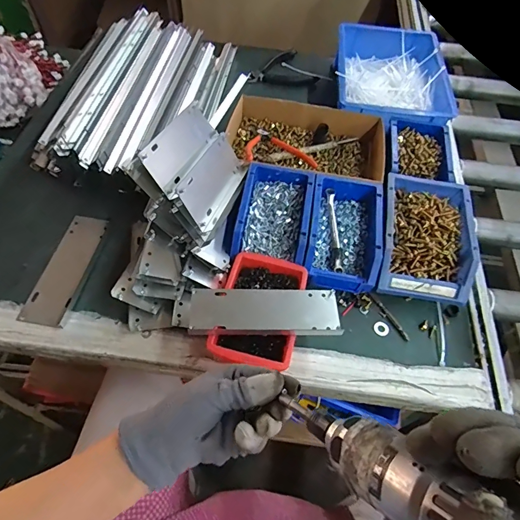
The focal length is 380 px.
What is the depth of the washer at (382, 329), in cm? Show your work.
Opposite edges: (373, 329), (389, 329)
Actual size ≈ 2.3 cm
Size in pixels = 389 - 373 = 16 px
Depth = focal length · actual size / size in pixels = 380 · 2.3 / 16 = 54.6 cm
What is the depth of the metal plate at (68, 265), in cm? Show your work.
Opposite edges: (98, 219), (36, 324)
Actual size ≈ 17.3 cm
Size in pixels = √((98 - 36)² + (324 - 219)²) = 122 px
Depth = focal length · actual size / size in pixels = 380 · 17.3 / 122 = 53.9 cm
